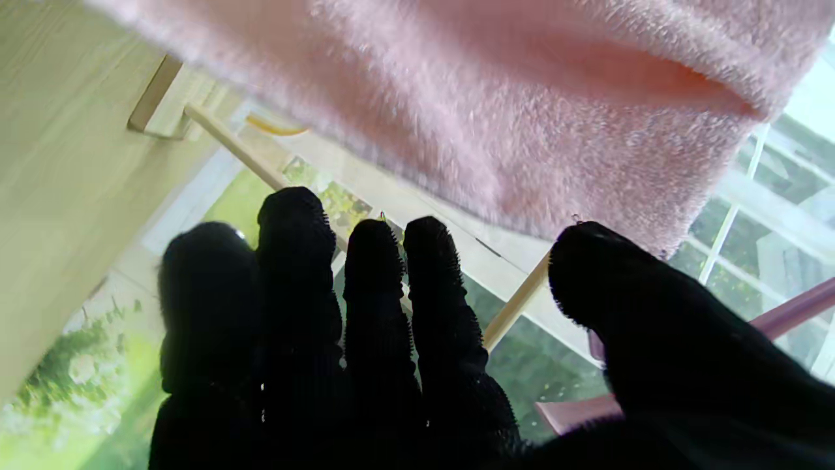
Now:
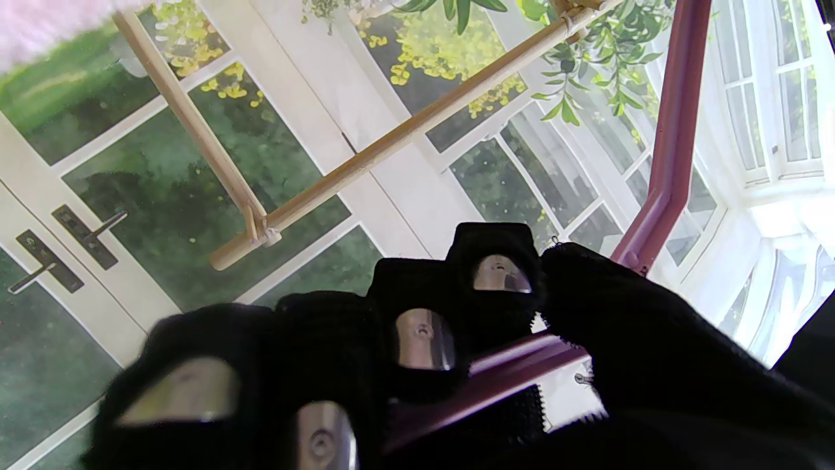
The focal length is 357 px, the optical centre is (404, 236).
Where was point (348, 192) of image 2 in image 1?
[494, 283]
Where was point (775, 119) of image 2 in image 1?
out of view
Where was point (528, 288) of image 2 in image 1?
moved
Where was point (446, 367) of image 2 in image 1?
moved
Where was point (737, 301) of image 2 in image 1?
out of view
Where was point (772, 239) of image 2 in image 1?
out of view
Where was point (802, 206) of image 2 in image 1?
out of view
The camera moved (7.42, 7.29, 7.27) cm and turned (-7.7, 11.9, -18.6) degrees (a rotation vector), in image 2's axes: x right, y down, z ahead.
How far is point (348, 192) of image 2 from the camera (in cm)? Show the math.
In image 1: (494, 283)
Lens distortion: small
Without the rotation = (494, 283) rotated by (7.7, -11.9, 18.6) degrees = (407, 248)
Disparity in x = 407 - 348 = 59 px
Pixels from centre = 407 - 404 = 3 px
Depth = (focal length × move right - pixels from centre × move ahead) / disparity = (357 × 7.42 - 3 × 7.27) / 59 = (2648.94 - 21.81) / 59 = 2627.13 / 59 = 44.5 cm
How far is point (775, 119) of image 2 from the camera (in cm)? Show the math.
In image 1: out of view, so can't triangulate
Depth by eye ≈ 60.8 cm
